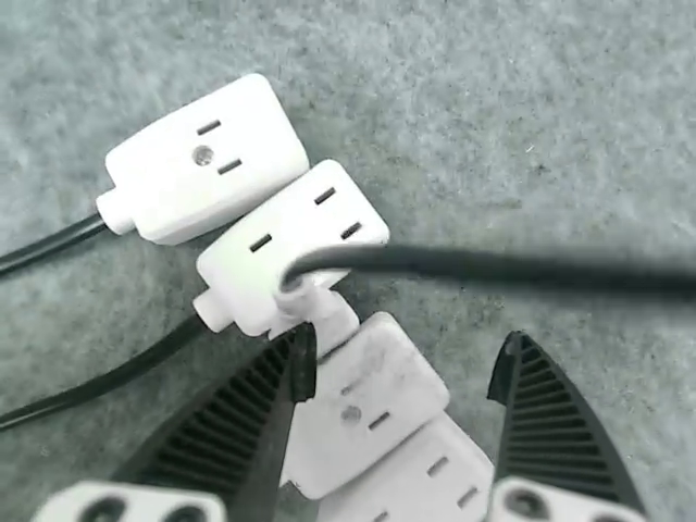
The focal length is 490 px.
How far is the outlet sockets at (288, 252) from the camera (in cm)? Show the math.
Real span ~ 5.6 cm
Edges: (206, 323), (360, 192)
Span in the image = sqrt((360 - 206)**2 + (323 - 192)**2) = 202 px
Depth = focal length * real span / span in the image = 490 * 5.6 / 202 = 13.6 cm
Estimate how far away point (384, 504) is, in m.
0.13
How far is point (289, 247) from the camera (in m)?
0.13
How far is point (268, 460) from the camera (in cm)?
9.5
